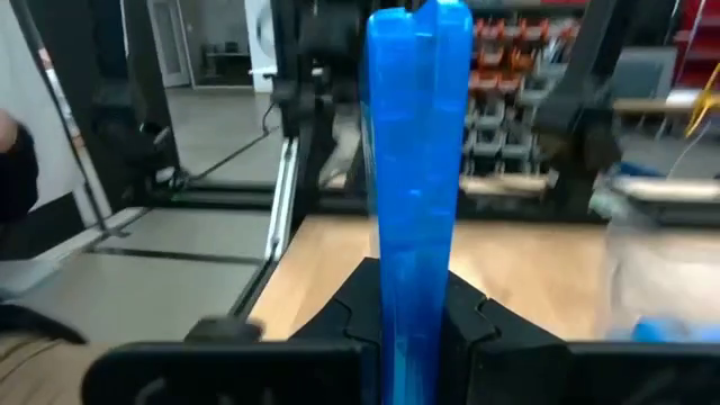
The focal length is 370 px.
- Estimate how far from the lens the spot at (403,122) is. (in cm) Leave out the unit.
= 6.0
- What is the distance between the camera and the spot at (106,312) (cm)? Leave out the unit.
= 157.3
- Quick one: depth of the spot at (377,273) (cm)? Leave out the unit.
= 8.9
